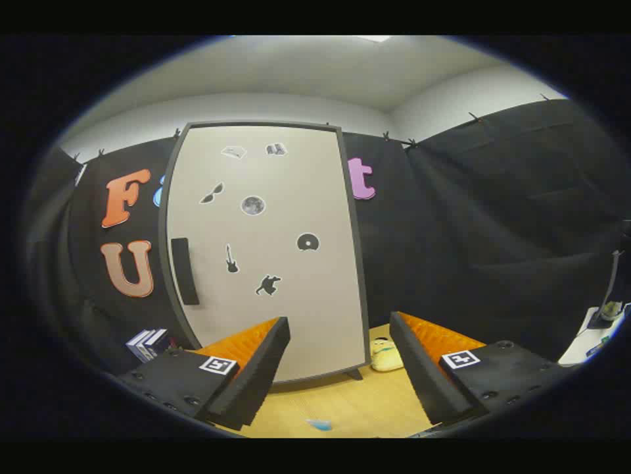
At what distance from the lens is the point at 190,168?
339 mm

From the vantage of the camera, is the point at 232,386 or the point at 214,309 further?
the point at 214,309

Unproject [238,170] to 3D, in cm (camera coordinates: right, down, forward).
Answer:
(-14.9, -14.5, 37.5)

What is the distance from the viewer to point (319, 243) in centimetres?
41.8

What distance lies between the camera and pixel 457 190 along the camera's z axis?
0.847m

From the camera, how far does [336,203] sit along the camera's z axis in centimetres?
44.1

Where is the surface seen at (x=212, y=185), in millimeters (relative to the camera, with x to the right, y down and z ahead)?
(-190, -109, 354)

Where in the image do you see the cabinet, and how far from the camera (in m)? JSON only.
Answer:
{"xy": [265, 251], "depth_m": 0.379}

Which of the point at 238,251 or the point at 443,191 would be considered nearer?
the point at 238,251

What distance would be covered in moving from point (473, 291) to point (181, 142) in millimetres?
1208

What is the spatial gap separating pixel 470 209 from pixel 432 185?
0.871 feet

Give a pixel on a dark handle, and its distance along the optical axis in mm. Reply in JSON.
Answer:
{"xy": [185, 270], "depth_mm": 296}

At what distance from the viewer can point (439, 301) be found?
93.6 centimetres

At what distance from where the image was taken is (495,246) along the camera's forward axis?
2.255 ft

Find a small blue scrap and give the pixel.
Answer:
(320, 424)

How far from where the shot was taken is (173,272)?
30.3 cm

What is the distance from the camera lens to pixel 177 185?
327 mm

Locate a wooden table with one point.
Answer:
(365, 405)

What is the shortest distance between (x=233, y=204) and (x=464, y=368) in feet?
1.297

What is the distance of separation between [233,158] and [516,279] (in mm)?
1073

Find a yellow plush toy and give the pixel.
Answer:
(384, 355)

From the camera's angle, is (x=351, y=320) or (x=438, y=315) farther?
(x=438, y=315)
